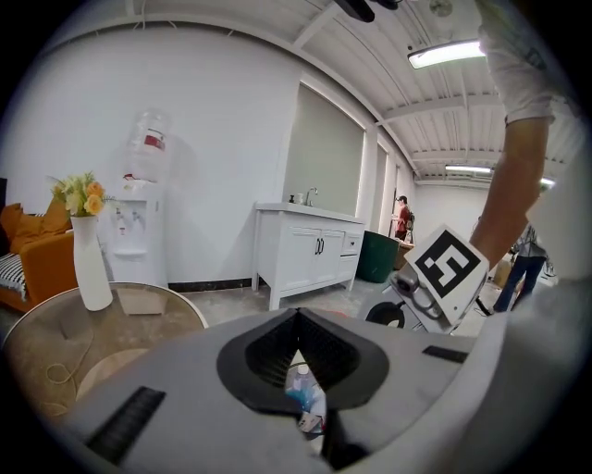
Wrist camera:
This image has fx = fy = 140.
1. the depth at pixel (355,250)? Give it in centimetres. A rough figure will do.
142 cm
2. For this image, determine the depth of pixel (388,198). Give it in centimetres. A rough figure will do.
282 cm
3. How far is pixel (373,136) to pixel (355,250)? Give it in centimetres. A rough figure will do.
229 cm
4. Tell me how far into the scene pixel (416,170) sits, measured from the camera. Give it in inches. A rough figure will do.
124 in
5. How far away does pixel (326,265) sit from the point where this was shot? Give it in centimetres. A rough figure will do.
119 cm
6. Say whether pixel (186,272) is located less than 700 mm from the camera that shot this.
no
